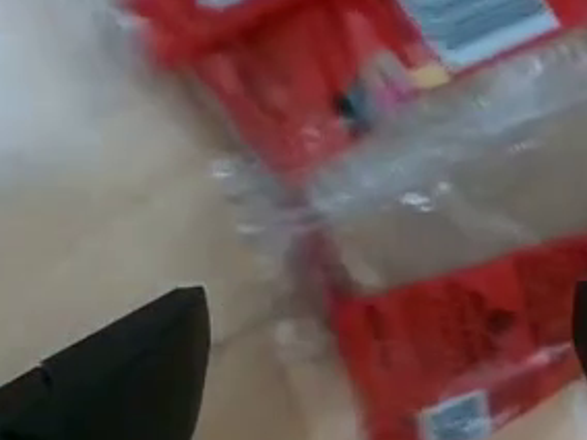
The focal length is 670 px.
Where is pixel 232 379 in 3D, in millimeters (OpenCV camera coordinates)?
(-11, 30, 129)

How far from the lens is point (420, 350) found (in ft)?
0.401

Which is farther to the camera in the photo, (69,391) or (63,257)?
(63,257)

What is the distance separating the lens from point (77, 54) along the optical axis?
4.51 inches

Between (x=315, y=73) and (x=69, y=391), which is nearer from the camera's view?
(x=69, y=391)

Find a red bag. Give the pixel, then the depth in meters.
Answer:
[457,343], 0.123 meters

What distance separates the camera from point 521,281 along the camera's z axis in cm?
12.5

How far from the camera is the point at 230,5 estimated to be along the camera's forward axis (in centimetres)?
10.7

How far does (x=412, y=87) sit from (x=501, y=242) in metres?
0.034

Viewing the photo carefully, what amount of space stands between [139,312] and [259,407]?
0.042 meters

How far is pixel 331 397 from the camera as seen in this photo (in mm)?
137

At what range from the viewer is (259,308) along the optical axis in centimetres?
13.0

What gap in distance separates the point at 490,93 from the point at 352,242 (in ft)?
0.127

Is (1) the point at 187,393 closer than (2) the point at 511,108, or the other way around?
(1) the point at 187,393

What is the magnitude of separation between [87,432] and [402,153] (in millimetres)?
72

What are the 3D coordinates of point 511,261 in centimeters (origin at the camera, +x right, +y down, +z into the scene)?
(4.2, 0.8, 12.6)

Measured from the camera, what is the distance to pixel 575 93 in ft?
0.430

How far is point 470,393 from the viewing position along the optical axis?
0.124m
